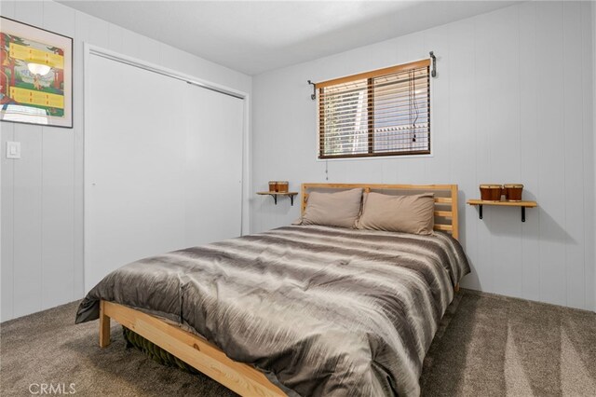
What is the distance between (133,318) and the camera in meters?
1.68

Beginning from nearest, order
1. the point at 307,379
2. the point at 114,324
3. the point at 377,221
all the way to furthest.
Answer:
1. the point at 307,379
2. the point at 114,324
3. the point at 377,221

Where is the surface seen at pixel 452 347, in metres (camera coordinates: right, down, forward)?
(0.94, 0.90, 1.90)

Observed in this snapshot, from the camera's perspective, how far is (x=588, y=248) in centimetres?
237

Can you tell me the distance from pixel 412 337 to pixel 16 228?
9.21 feet

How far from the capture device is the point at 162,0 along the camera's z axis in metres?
2.54

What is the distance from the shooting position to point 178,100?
11.4 ft

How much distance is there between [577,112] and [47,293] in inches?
173

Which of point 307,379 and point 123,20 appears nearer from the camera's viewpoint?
point 307,379

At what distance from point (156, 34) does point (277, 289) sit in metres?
2.99

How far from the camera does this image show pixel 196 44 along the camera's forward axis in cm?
334

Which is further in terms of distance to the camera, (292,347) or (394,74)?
(394,74)

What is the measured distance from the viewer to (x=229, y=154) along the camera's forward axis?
411 cm

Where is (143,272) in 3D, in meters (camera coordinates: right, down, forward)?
(-0.83, 0.40, 1.68)

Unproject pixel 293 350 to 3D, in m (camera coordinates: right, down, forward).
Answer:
(-0.01, 0.51, 1.05)

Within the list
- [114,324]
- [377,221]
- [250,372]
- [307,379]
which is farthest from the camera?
[377,221]

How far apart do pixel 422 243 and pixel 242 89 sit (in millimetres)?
3109

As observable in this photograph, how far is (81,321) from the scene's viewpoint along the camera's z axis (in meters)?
1.87

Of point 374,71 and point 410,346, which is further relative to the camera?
point 374,71

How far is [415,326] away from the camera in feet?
4.38

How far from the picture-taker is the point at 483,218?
9.10 ft

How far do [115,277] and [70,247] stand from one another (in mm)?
1261

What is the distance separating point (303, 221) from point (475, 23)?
7.88ft
